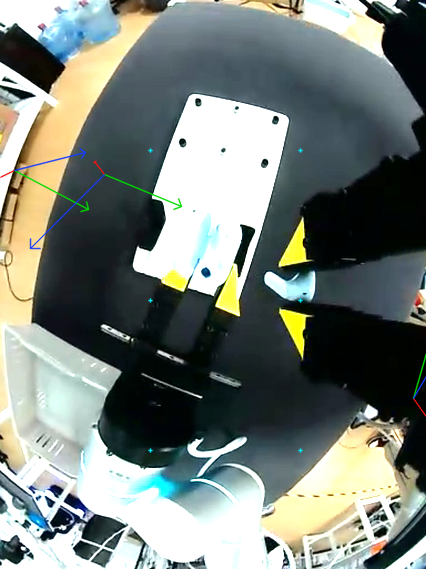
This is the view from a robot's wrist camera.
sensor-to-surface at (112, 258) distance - 13.1 inches
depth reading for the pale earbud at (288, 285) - 4.1 inches
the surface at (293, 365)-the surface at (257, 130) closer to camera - the surface at (257, 130)
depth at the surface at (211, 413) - 14.0 inches
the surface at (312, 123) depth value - 11.0 inches
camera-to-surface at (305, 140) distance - 11.2 inches
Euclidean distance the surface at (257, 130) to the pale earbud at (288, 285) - 11.4 inches
